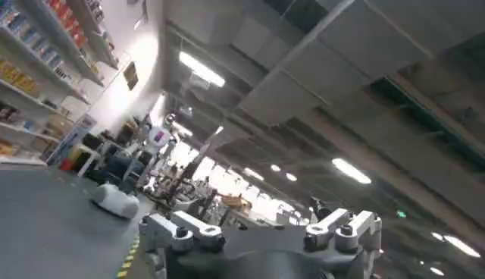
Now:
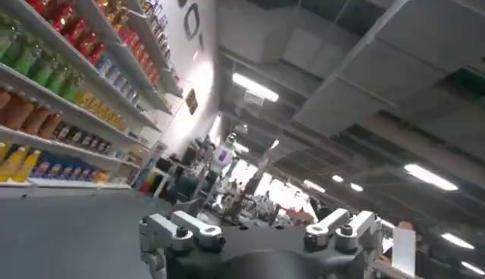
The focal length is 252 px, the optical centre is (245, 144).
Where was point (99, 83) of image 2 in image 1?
[1, 34]
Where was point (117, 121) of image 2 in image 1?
[27, 85]
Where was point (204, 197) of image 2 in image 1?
[136, 179]
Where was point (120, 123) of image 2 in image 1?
[31, 88]
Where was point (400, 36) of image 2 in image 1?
[338, 39]
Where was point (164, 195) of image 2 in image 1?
[90, 175]
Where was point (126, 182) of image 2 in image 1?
[40, 158]
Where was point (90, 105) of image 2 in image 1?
out of view
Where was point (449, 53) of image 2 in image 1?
[375, 62]
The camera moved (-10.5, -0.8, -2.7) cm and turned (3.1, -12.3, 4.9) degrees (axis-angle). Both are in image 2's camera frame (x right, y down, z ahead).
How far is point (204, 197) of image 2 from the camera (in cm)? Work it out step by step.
Match in image 1: (136, 179)
Lens distortion: small
Without the rotation = (136, 179) rotated by (-3.1, 12.3, -4.9) degrees = (199, 197)
Disparity in x = 199 - 204 = -5 px, too small to triangulate
Depth by eye ≈ 435.5 cm
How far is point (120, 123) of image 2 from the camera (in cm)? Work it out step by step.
Match in image 1: (31, 88)
Lens distortion: small
Without the rotation = (31, 88) rotated by (-3.1, 12.3, -4.9) degrees = (109, 122)
Disparity in x = 109 - 120 = -11 px
Pixels from centre = 109 - 245 = -136 px
Depth = (focal length · move right - pixels from centre · move ahead) / disparity = (252 · (-10.5) - (-136) · (-2.7)) / (-11) = (-2646 - 367.2) / (-11) = -3013.2 / (-11) = 273.9 cm
